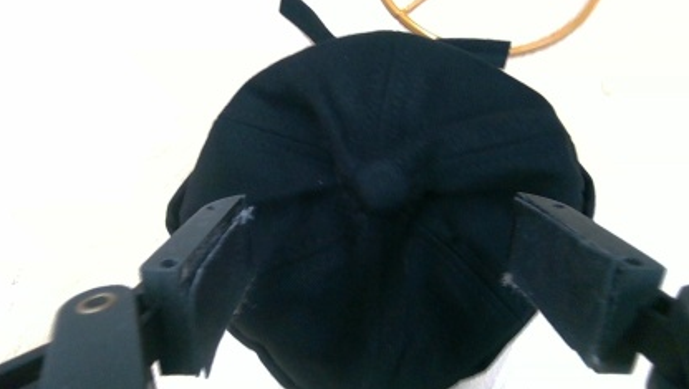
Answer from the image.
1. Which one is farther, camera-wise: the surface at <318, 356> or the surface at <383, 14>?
surface at <383, 14>
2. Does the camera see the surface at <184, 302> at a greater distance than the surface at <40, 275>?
No.
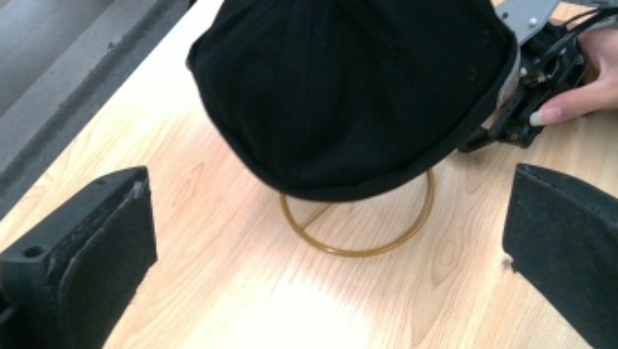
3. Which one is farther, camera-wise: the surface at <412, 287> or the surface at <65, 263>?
surface at <412, 287>
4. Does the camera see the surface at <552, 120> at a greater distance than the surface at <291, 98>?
Yes.
